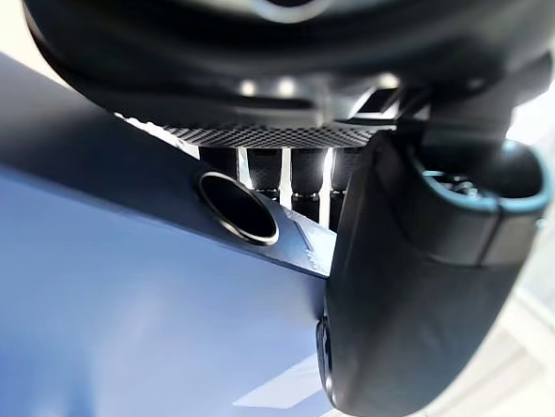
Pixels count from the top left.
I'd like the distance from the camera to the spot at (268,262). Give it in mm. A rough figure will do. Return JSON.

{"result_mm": 71}

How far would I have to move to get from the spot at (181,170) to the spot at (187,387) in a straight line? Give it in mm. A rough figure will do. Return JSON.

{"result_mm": 81}

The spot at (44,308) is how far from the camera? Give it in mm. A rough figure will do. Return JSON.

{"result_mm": 65}

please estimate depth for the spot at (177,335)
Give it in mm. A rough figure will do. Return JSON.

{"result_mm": 86}

